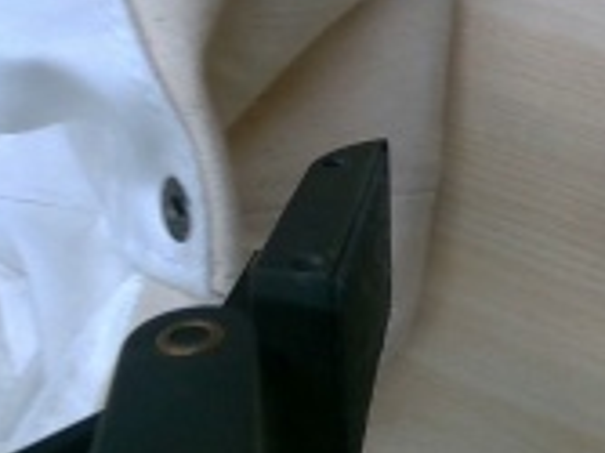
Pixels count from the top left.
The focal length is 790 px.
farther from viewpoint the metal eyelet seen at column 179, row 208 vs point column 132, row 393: The metal eyelet seen at column 179, row 208.
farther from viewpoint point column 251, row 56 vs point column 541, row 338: Point column 541, row 338.
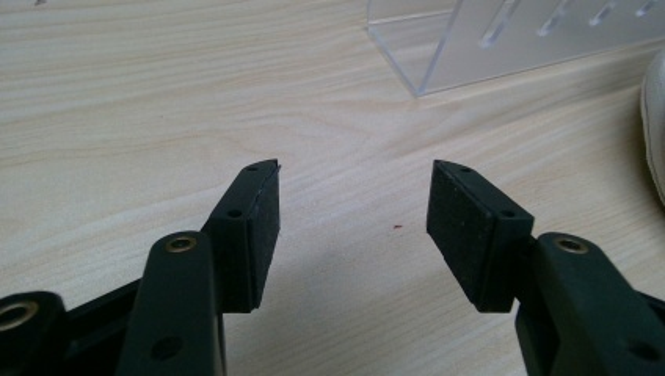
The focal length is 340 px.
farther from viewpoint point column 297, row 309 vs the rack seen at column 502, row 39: The rack seen at column 502, row 39.
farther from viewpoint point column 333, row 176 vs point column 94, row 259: Point column 333, row 176.
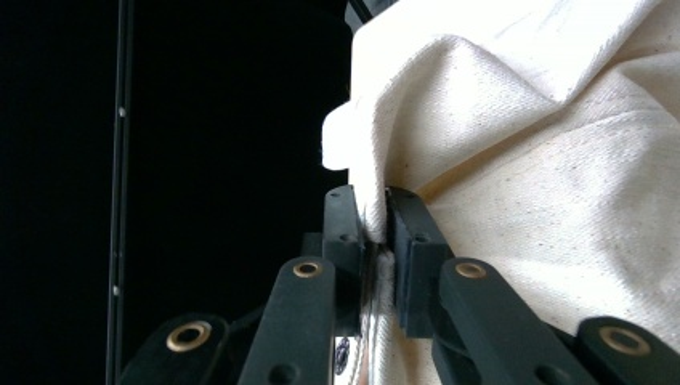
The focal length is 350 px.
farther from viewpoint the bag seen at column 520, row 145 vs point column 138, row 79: Point column 138, row 79.
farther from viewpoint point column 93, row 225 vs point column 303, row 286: Point column 93, row 225.
